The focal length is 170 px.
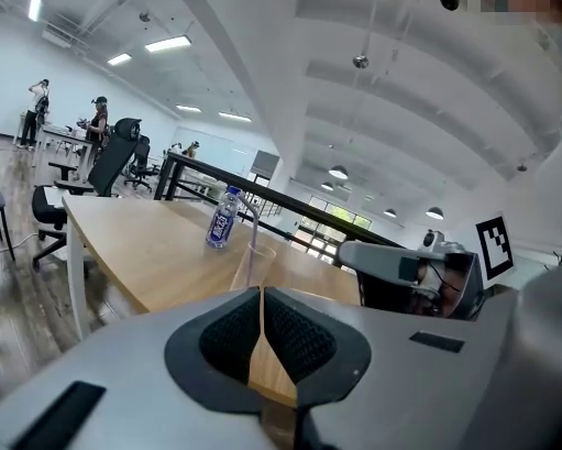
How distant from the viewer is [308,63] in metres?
2.50

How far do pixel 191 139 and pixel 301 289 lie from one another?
6634 millimetres

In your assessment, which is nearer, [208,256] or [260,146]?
[208,256]

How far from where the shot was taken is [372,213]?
6272 millimetres

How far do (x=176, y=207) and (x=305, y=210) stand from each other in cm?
75.6

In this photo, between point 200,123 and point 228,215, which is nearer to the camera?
point 228,215

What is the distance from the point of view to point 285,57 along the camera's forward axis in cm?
183.5

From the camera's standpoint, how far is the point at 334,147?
17.467 feet

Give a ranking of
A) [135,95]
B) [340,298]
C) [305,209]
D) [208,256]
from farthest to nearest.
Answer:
[135,95] → [305,209] → [340,298] → [208,256]

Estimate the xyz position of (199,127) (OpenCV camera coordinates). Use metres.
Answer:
(-2.988, -3.668, 5.125)

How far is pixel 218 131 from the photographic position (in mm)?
5198

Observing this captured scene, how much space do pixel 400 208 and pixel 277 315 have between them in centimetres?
757.0

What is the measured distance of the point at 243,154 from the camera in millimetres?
5296

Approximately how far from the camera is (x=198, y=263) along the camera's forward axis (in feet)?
1.31

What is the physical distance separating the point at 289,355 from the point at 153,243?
1.487 feet

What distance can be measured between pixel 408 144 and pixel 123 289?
5625 millimetres

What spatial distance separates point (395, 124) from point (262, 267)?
483.9 cm

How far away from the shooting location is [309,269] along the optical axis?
2.483 feet

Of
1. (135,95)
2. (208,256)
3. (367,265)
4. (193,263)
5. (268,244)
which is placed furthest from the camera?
(135,95)

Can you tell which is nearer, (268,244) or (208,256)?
(208,256)

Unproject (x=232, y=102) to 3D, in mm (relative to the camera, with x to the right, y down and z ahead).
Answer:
(-1468, -3915, 4359)

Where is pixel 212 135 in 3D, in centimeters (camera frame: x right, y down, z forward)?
(-242.2, -323.1, 518.1)

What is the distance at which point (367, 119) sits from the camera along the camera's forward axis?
11.654 ft
